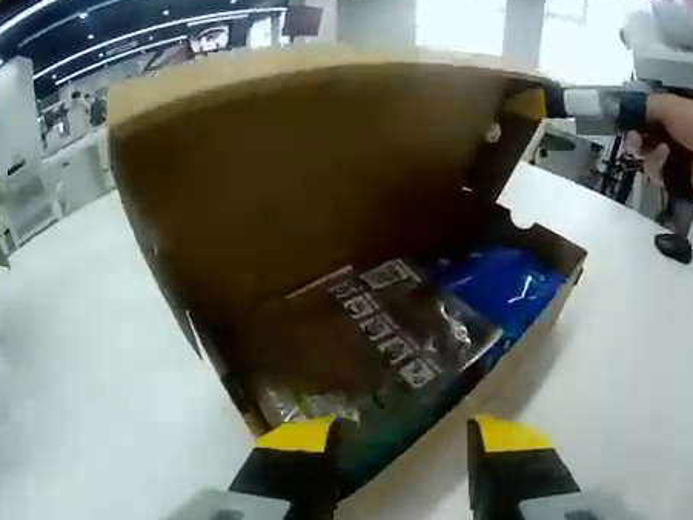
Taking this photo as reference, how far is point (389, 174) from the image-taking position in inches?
8.90

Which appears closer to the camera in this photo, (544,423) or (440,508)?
(440,508)

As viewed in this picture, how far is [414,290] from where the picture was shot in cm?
23.7

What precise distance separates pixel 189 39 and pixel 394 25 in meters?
3.72

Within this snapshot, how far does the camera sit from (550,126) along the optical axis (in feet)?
5.71

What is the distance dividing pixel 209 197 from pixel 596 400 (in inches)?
12.96

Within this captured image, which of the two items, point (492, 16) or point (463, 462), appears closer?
point (463, 462)

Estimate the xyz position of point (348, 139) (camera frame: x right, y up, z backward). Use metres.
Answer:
(-0.001, 0.070, -0.181)

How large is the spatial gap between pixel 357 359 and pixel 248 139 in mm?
139

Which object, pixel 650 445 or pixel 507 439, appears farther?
pixel 650 445

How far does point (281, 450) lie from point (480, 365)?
141mm

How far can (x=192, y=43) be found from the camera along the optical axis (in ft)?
7.63

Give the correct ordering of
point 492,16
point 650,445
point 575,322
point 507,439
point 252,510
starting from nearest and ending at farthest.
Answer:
point 252,510 → point 507,439 → point 650,445 → point 575,322 → point 492,16

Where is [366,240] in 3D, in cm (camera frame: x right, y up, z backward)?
(1.6, 1.6, -26.4)

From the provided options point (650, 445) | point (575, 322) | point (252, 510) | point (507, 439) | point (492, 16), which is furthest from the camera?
point (492, 16)

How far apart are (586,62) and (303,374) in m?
4.50

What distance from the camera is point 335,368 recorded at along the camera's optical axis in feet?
0.62

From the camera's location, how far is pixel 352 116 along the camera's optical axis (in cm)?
16.9

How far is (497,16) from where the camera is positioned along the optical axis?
3.23 metres

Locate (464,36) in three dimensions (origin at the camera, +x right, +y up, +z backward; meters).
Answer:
(1.585, 3.377, -3.758)

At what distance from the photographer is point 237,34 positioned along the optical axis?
2.52m

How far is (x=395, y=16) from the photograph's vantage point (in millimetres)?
4398

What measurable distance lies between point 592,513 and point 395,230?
10.05 inches
